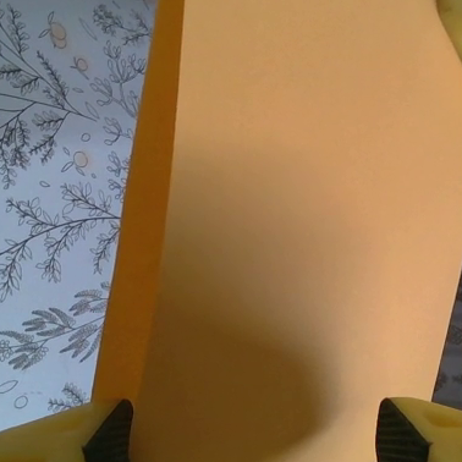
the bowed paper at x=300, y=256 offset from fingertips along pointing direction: 1.6 cm
